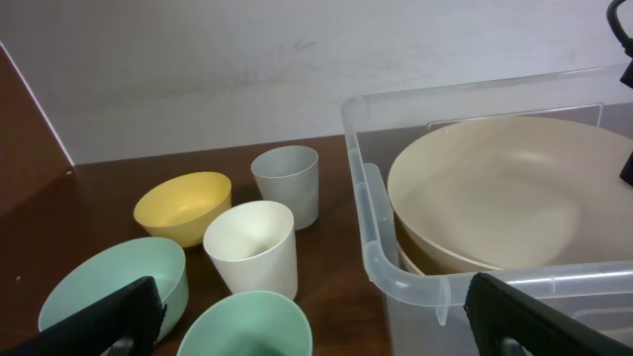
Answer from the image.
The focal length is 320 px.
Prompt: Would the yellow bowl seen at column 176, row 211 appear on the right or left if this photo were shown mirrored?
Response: right

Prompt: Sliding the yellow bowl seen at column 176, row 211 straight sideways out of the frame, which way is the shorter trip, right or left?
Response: left

